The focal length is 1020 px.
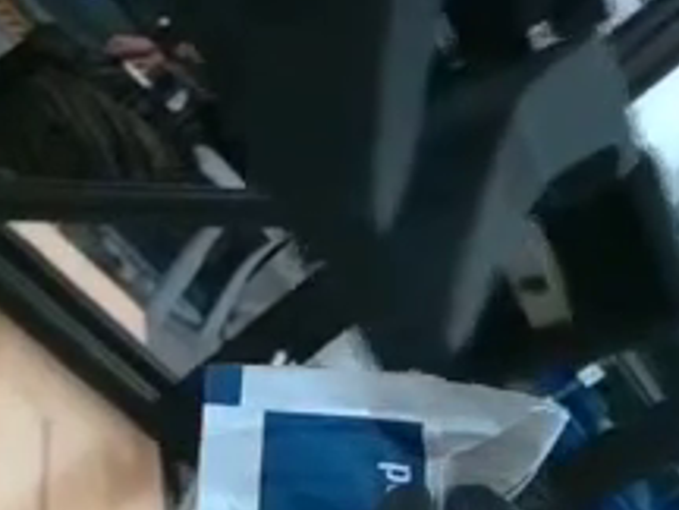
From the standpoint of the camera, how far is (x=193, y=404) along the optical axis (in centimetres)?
67.9

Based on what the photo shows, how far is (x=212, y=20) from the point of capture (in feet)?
0.38

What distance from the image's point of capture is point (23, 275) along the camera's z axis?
2.074ft

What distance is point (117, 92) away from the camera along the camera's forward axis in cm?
218.6

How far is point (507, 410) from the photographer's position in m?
0.12

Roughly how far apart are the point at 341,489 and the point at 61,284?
0.59 m

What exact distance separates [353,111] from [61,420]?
0.51 meters

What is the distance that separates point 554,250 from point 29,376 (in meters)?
0.45

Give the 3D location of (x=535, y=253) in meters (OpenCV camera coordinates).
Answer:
(0.040, 0.000, 0.209)

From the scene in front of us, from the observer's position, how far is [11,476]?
499 millimetres

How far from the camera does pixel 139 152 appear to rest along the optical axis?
2.08 metres

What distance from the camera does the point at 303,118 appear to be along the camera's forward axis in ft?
0.37

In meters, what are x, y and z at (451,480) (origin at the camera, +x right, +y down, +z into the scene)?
(0.013, 0.026, 0.114)

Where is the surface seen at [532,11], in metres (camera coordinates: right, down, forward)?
(0.031, -0.039, 0.170)

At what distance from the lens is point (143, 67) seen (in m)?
2.22

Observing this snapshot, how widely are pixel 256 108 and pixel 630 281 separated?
113mm
